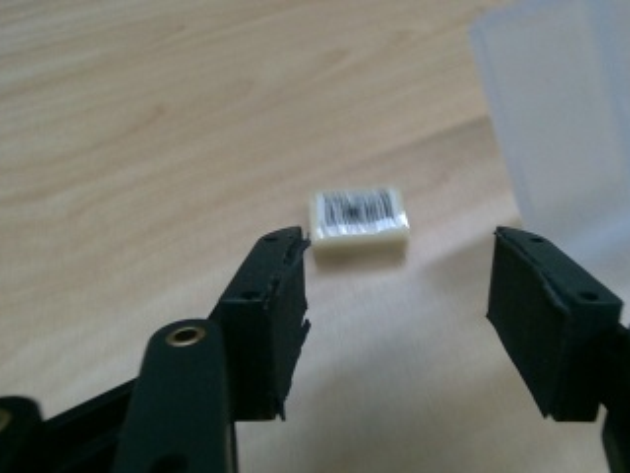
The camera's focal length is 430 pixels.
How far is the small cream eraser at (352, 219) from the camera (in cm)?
15.1
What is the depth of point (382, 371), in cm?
12.7
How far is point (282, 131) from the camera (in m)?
0.184
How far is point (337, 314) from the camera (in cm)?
13.7
